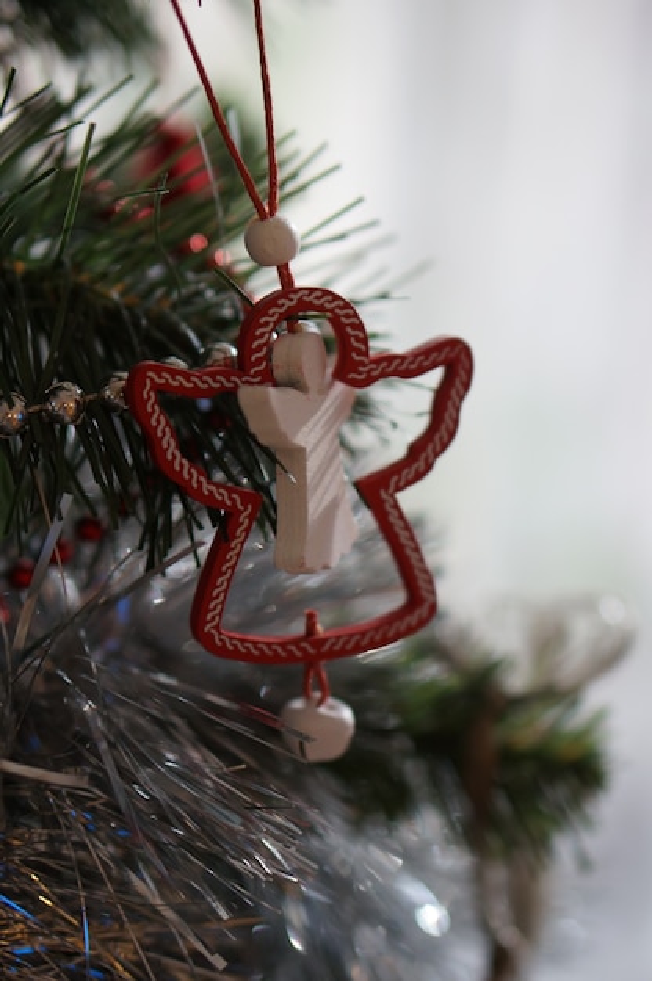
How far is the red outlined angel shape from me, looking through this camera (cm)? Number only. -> 26.8
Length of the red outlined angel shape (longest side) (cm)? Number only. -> 6.3
